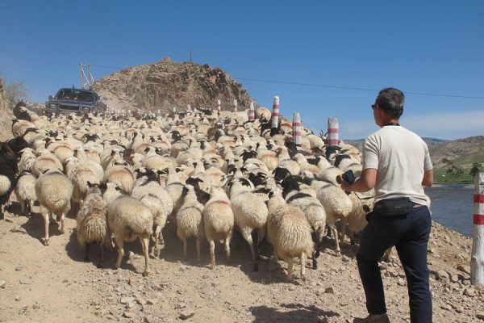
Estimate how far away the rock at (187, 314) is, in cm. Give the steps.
Opposite edges: (178, 317), (194, 311)
Real size ~ 18.3 cm
Size in the image = sqrt((194 - 178)**2 + (317 - 311)**2) = 17 px
Focal length ~ 400 px
Distance = focal length * real size / size in the image = 400 * 18.3 / 17 = 430.6 cm
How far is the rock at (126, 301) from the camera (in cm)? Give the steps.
Opposite edges: (120, 300), (134, 300)
Real size ~ 16.7 cm
Size in the image = 134 - 120 = 14 px
Distance = focal length * real size / size in the image = 400 * 16.7 / 14 = 477.1 cm
